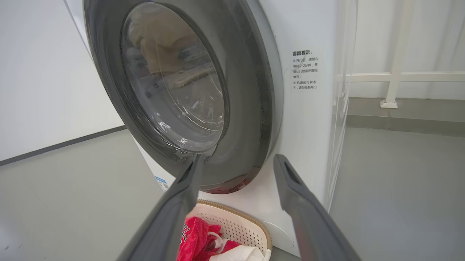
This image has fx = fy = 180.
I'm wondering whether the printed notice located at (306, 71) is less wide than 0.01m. No.
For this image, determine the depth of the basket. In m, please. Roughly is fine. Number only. 0.49
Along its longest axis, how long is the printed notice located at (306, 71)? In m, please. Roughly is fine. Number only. 0.05
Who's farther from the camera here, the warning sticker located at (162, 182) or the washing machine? warning sticker
